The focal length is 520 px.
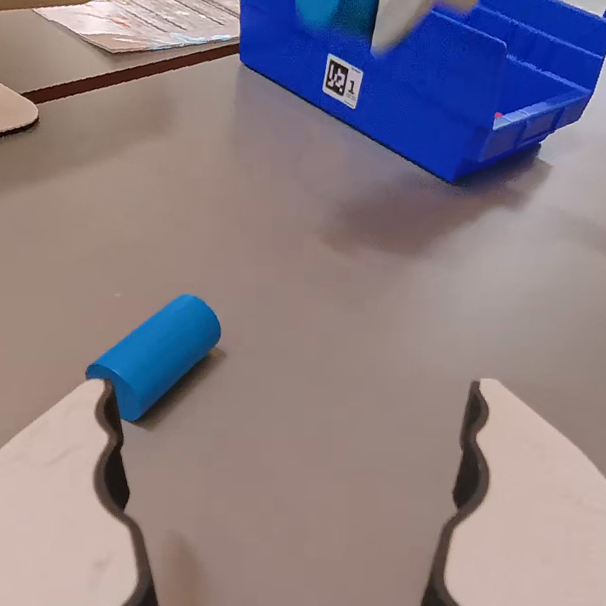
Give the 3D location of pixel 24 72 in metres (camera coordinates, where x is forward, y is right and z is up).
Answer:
(0.480, -0.229, 0.177)

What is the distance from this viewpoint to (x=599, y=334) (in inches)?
13.73

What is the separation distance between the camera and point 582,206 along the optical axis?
497mm

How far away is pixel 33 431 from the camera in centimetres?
9.8

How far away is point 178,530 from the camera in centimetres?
18.9

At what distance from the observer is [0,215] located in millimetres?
325

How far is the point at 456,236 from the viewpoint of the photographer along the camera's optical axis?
413 millimetres

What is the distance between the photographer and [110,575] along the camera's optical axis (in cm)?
6.6

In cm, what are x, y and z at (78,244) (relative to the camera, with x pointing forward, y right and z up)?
(31.7, -13.1, 2.8)

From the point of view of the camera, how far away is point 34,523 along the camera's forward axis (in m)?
0.075

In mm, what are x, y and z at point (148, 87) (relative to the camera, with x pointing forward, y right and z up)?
(509, -136, 175)

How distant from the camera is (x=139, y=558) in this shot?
0.225 ft
